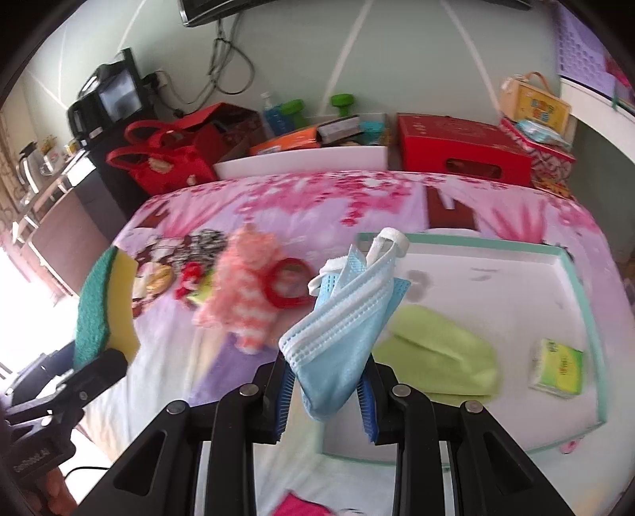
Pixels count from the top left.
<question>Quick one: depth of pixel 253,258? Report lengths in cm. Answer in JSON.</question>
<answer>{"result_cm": 23.5}</answer>
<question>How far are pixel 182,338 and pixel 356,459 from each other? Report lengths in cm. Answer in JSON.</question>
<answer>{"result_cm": 23.3}</answer>
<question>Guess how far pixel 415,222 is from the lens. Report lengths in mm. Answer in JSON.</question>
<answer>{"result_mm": 320}</answer>
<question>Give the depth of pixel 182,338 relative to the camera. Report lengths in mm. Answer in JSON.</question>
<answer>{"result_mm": 256}</answer>
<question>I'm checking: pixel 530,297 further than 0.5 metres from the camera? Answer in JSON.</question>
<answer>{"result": false}</answer>
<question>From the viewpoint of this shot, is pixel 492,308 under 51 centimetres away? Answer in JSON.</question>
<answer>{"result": true}</answer>
